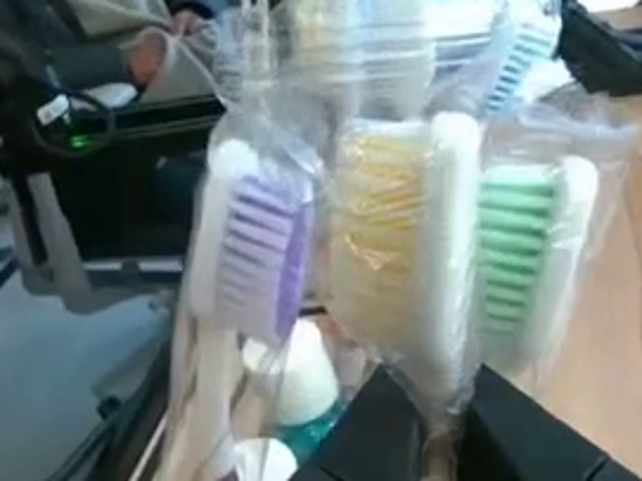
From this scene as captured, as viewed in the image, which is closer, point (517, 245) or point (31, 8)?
point (517, 245)

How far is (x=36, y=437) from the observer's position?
1694mm

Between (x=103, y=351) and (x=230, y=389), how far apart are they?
1.85 m

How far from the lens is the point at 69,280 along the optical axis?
1.34 metres

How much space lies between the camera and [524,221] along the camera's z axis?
10.2 centimetres

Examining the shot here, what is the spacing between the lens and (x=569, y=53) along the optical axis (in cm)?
50.6

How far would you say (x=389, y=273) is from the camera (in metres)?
0.10

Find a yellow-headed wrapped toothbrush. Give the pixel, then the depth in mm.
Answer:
(401, 238), 95 mm

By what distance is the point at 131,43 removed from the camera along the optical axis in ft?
4.27

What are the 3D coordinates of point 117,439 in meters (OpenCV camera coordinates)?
(-0.091, 0.090, 0.348)

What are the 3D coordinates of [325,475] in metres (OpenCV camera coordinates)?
(0.001, 0.022, 0.070)

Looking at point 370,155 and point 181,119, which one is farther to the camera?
point 181,119

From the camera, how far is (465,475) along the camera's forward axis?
0.281 feet

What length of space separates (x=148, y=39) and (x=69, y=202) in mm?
302

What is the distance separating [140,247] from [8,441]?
0.68 meters

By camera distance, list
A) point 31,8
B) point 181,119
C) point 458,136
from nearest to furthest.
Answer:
point 458,136 → point 181,119 → point 31,8

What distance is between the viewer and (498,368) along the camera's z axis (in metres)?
0.10

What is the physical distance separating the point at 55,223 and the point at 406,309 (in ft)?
4.16
